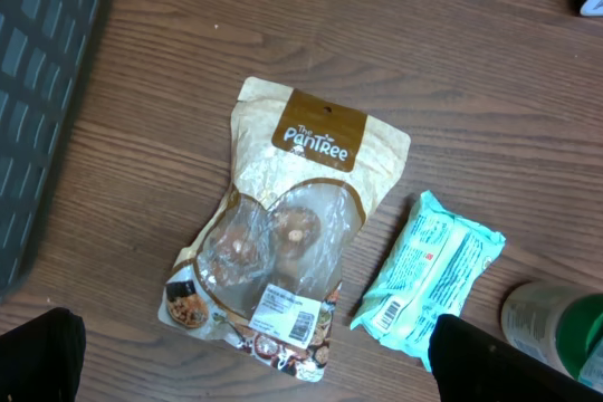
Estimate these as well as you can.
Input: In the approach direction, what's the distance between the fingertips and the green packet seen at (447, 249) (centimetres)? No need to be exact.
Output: 17cm
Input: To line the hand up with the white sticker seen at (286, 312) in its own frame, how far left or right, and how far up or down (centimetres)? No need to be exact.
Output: Right by 3cm, down by 13cm
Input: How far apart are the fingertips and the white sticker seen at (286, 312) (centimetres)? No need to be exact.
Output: 19cm
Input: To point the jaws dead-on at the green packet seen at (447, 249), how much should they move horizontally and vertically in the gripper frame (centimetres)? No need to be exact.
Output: Right by 15cm, down by 9cm
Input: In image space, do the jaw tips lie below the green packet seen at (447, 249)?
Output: Yes
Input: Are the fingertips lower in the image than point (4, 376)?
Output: No
